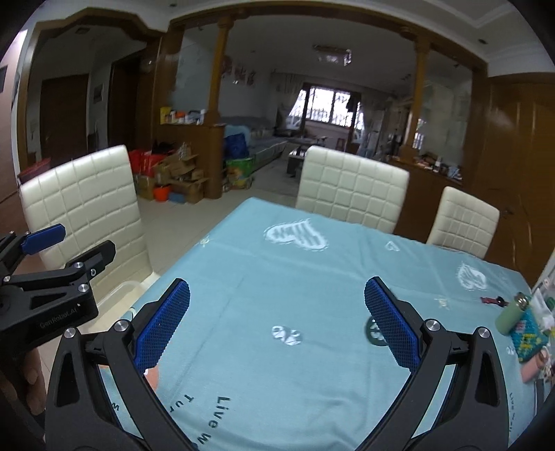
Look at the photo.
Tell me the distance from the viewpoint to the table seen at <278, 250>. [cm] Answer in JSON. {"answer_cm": 49}
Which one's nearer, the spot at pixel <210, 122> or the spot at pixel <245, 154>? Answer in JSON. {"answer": "spot at pixel <210, 122>"}
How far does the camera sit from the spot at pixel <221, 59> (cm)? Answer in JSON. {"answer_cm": 170}
